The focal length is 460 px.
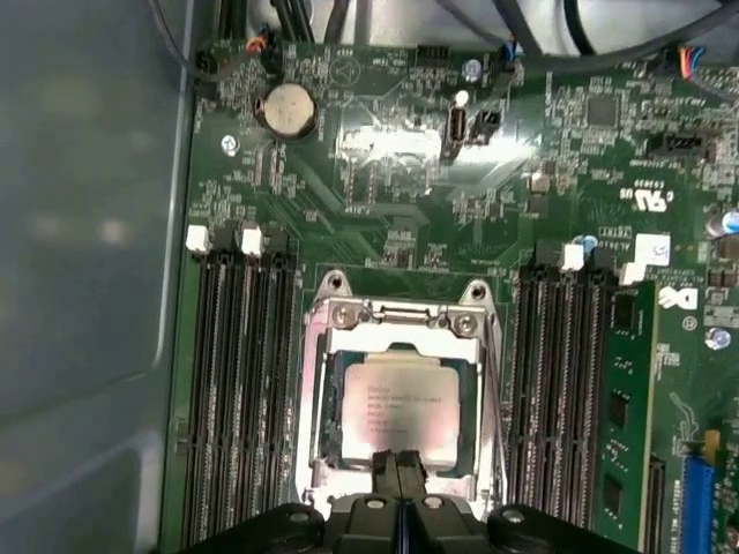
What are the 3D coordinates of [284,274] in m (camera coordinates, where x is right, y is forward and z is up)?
(-0.032, 0.178, 0.003)

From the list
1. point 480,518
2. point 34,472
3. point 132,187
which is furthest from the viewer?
point 480,518

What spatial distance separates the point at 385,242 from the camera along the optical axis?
18.0cm

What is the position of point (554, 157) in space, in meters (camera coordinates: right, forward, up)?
(0.074, 0.179, 0.049)

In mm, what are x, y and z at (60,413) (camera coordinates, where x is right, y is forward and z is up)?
(-84, 124, -36)

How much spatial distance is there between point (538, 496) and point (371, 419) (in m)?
0.07

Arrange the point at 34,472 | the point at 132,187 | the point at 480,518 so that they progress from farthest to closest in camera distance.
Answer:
1. the point at 480,518
2. the point at 132,187
3. the point at 34,472

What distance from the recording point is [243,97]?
7.25 inches

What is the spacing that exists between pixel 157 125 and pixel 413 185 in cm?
9.7

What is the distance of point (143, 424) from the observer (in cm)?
16.8

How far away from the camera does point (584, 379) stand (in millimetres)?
172

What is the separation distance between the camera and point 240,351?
0.588 ft

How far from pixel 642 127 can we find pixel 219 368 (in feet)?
0.63

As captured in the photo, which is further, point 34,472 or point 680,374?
point 680,374

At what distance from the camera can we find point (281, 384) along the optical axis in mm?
178

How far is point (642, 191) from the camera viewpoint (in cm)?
17.7

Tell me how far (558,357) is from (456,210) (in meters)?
0.07

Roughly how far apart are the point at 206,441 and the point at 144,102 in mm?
127

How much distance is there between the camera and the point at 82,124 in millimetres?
123

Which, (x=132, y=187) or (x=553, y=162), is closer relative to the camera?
(x=132, y=187)

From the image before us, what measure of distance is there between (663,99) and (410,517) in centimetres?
17.9

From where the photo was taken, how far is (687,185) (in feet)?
0.58

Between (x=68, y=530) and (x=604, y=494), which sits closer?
(x=68, y=530)
